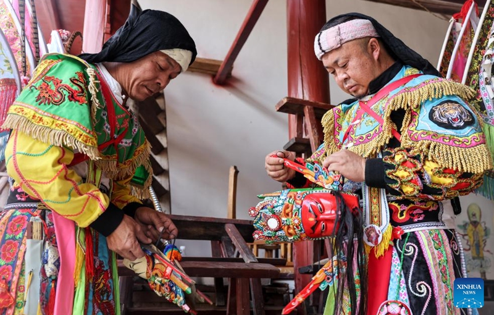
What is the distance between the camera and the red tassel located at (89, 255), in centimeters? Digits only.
194.9
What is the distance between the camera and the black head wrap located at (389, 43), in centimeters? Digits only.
225.3
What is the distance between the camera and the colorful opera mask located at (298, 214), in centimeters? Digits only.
199.4
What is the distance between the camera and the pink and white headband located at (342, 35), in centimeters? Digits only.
223.2
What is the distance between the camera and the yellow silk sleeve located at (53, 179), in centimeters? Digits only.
178.6
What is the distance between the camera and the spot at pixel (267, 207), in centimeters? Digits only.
204.4
